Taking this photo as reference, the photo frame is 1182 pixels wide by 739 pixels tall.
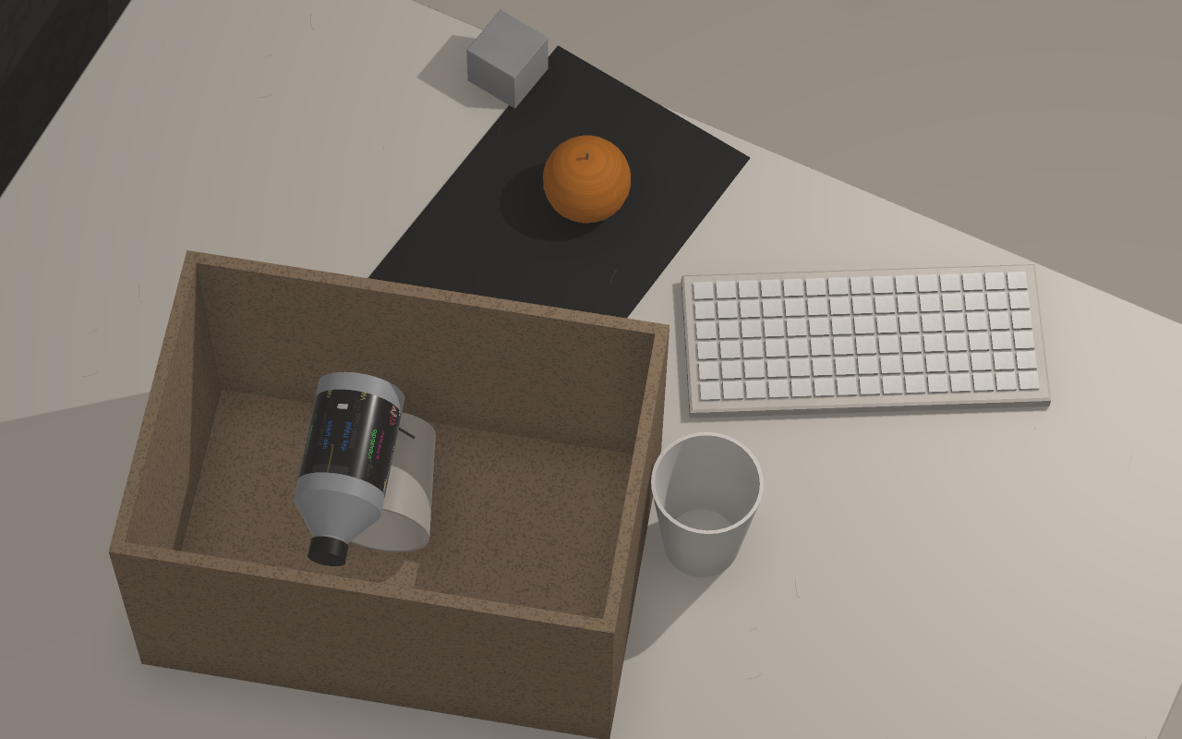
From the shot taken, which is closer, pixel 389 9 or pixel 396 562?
pixel 396 562

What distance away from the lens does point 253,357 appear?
2.674 meters

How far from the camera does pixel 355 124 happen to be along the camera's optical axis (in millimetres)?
2859

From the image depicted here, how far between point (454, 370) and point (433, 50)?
0.387 meters

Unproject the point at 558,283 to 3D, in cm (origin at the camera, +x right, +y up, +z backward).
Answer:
(-2.8, 7.3, -278.7)

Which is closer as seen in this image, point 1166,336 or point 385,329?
point 385,329

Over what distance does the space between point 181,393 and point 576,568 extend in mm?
355

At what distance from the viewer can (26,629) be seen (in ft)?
8.658

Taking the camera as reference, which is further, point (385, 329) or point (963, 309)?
point (963, 309)

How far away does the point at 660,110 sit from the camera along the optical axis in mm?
2867

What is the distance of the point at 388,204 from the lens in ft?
9.261

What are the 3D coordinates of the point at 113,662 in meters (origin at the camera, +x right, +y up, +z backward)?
(-0.383, -0.235, -2.627)

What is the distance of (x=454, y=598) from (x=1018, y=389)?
57.5 cm

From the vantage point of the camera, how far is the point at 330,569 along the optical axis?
104.82 inches

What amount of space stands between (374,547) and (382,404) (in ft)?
0.507

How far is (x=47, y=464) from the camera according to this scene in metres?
2.706

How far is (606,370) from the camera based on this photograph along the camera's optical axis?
8.489 feet
